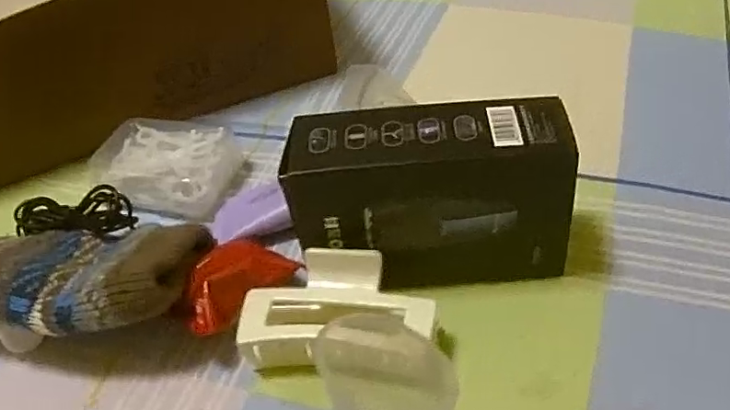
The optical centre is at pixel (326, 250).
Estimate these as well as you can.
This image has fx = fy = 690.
Measured from the camera, what are the coordinates of the cup along x right, y down, z forward? Please use millimeters.
=> (18, 44, 225)
